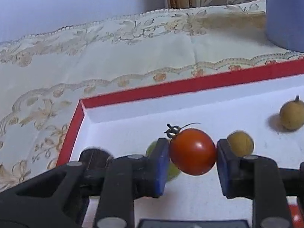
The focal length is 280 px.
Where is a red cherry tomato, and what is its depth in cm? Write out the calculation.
Location: (193, 152)
Endpoints: (178, 133), (208, 171)
Apparent size = √((208 - 178)² + (171 - 133)²) = 48 px
True size ≈ 2.5 cm
Distance = focal length · true size / apparent size = 280 · 2.5 / 48 = 14.6 cm
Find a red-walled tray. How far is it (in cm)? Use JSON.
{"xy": [202, 80], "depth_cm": 30.9}
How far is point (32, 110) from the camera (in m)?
0.35
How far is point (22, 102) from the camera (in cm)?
37.5
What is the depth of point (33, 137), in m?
0.30
